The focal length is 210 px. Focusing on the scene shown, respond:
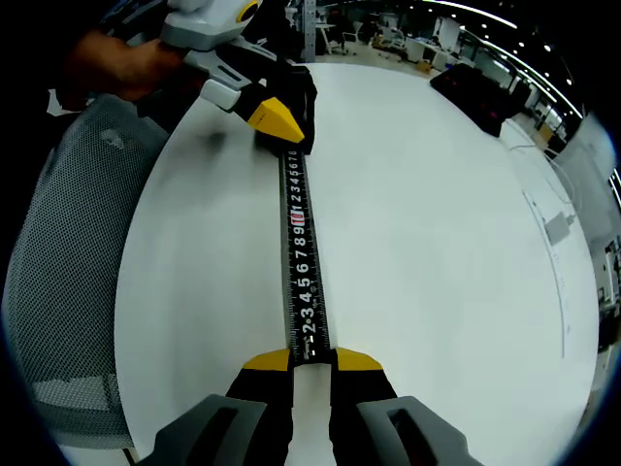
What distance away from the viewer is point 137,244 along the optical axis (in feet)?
0.513

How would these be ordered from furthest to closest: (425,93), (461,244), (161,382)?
(425,93) → (461,244) → (161,382)

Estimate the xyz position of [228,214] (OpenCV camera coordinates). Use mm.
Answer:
(-74, -29, 168)

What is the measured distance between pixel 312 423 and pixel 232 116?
351mm

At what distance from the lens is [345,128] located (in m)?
0.212

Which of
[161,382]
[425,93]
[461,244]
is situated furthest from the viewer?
[425,93]

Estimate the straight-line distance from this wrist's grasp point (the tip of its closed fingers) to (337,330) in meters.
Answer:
0.015

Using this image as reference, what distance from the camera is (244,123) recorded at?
0.727 feet

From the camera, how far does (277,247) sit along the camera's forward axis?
0.510 feet

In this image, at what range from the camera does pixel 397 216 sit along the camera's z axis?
0.544 feet

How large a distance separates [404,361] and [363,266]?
3.10 inches

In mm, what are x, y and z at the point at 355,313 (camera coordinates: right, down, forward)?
(30, 46, 136)

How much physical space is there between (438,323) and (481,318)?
0.054 m

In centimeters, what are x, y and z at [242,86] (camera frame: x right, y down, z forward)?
(-6.0, -13.7, 12.8)

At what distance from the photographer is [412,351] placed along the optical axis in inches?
4.87

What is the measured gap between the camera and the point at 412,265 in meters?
0.149

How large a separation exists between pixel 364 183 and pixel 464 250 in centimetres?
11.5

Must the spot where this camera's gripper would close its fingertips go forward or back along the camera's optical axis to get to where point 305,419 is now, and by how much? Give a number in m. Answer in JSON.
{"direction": "back", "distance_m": 0.020}

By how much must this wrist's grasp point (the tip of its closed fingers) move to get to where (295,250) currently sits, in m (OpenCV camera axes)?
(-0.016, -0.059, 0.010)

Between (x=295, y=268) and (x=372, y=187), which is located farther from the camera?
(x=372, y=187)

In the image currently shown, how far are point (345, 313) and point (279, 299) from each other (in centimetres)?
4.7

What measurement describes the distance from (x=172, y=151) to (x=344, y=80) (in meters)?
0.309

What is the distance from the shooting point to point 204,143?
21.3cm

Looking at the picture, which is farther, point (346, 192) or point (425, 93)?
point (425, 93)

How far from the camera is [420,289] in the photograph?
0.142 metres

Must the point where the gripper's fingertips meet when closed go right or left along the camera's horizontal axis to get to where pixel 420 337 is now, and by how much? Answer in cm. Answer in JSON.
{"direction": "right", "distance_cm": 7.6}
